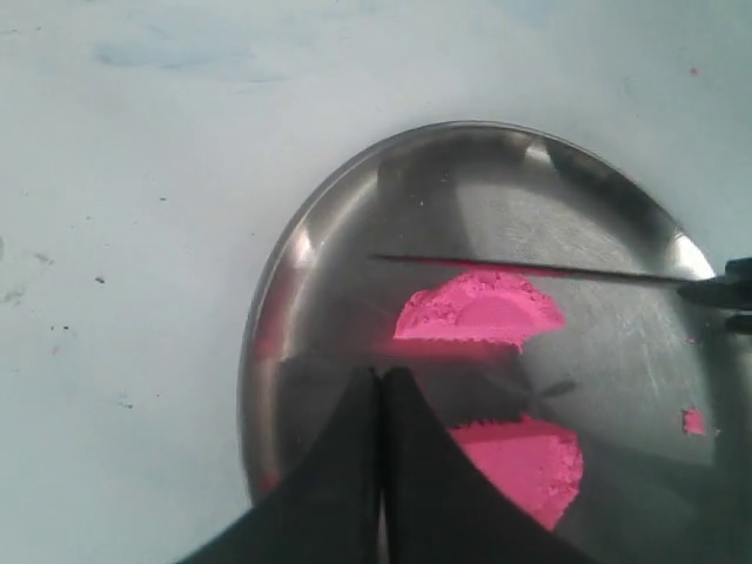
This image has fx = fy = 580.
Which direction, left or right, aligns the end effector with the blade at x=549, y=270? right
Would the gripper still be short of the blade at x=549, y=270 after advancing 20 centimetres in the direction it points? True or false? false
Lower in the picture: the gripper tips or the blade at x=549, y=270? the gripper tips
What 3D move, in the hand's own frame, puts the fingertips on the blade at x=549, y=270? right: 8.3 centimetres / down: 3.3 centimetres / forward: 16.0 centimetres
